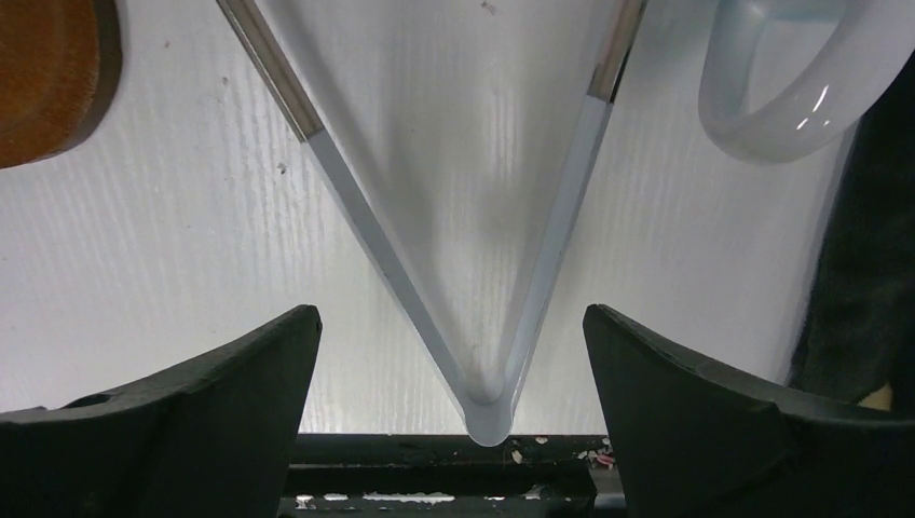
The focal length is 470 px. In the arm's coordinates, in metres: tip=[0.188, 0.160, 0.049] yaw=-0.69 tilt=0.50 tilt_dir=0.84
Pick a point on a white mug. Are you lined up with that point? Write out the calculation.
White mug: pixel (776, 134)
Spot straight below the gripper: (449, 261)
Error right in the picture ≈ 0.070 m
Error up in the picture ≈ 0.059 m
Picture right, in the arm's axes = (cos(yaw), sin(yaw)) = (cos(-0.69), sin(-0.69)) = (0.771, -0.637)
Picture up, in the arm's axes = (-sin(yaw), cos(yaw)) = (0.637, 0.771)
Move = error right · picture right + error up · picture up = 0.070 · (0.771, -0.637) + 0.059 · (0.637, 0.771) = (0.092, 0.001) m
New position = tip + move = (0.188, 0.160) + (0.092, 0.001) = (0.280, 0.161) m
Length of the move = √(0.092² + 0.001²) = 0.092 m
Lined up (within 0.02 m)? 0.092 ≥ 0.02, so no
